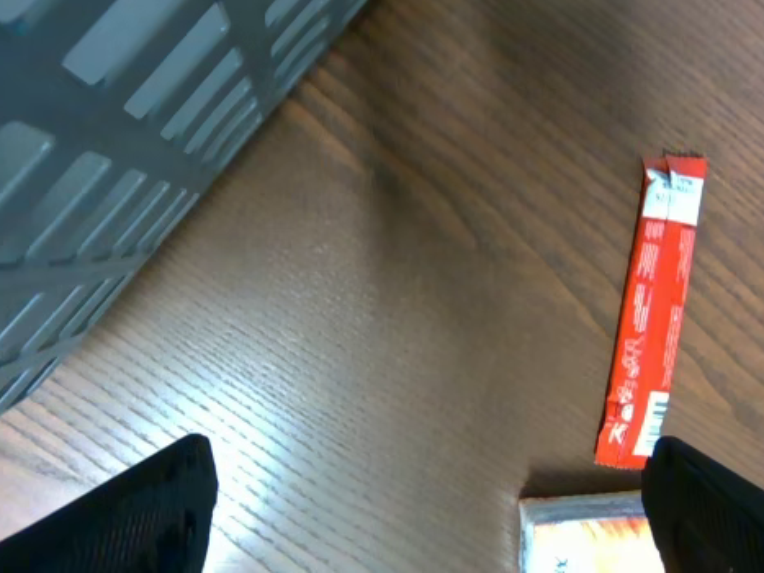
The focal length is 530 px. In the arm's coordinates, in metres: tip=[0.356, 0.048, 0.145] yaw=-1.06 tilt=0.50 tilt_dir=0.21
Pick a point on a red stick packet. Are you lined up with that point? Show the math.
Red stick packet: at (674, 172)
Where the gripper would land: (369, 356)
Error right in the image ≈ 0.148 m
Error up in the image ≈ 0.091 m
Image right, in the arm's axes = (cos(yaw), sin(yaw)) = (cos(-1.06), sin(-1.06)) = (0.489, -0.872)
Image up, in the arm's axes = (-sin(yaw), cos(yaw)) = (0.872, 0.489)
Move = error right × image right + error up × image up = 0.148 × (0.489, -0.872) + 0.091 × (0.872, 0.489) = (0.152, -0.085) m
New position = tip + move = (0.356, 0.048) + (0.152, -0.085) = (0.508, -0.037) m
Length of the move = √(0.152² + (-0.085)²) = 0.174 m
Lined up (within 0.02 m)? 0.174 ≥ 0.02, so no
